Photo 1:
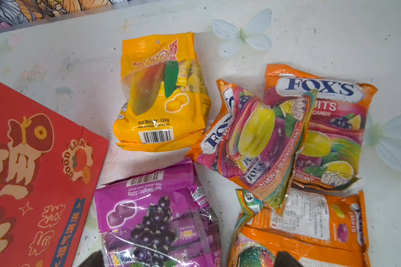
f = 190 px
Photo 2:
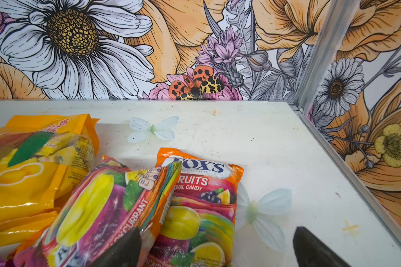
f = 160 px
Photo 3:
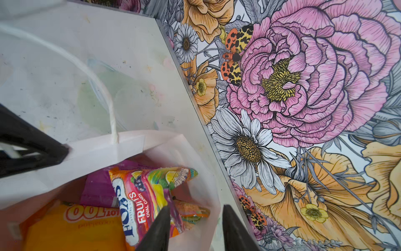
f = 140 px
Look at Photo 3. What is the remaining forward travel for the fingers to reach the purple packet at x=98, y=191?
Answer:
9.8 cm
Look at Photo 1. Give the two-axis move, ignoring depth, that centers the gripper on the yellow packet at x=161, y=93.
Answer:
left: 3.6 cm, then up: 4.1 cm
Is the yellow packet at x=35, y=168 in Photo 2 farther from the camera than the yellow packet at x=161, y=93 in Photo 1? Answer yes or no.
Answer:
no
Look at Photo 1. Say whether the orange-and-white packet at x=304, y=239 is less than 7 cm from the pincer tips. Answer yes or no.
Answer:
no
